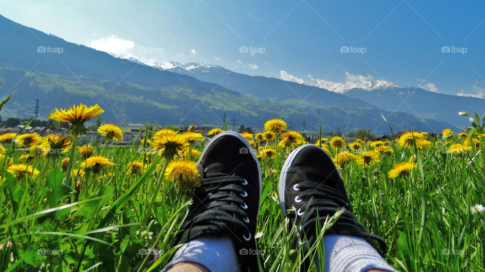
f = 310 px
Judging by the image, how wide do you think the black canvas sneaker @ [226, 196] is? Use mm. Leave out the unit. 87
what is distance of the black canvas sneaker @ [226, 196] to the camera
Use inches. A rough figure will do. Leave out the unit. 16
